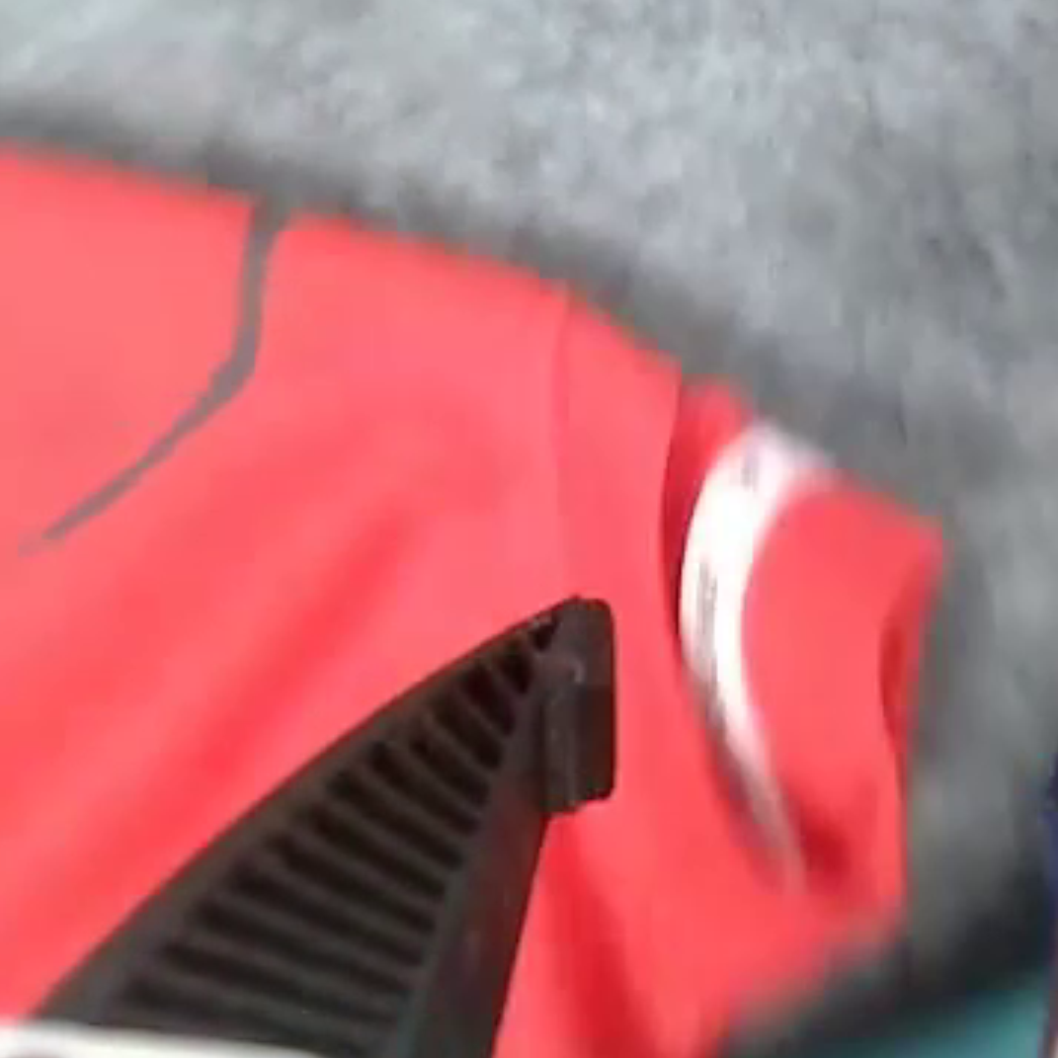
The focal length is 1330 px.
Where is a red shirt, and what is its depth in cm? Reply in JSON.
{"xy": [90, 481], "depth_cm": 16.9}
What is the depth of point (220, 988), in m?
0.08
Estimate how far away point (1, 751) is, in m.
0.17
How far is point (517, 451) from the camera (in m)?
0.17
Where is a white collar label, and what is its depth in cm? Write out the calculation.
Location: (733, 629)
Opposite edges: (731, 764), (763, 425)
Size in pixels = sqrt((763 - 731)^2 + (764 - 425)^2) = 341 px
Physical size: about 4.7 cm
Distance from the camera = focal length * physical size / size in pixels = 1330 * 4.7 / 341 = 18.3 cm
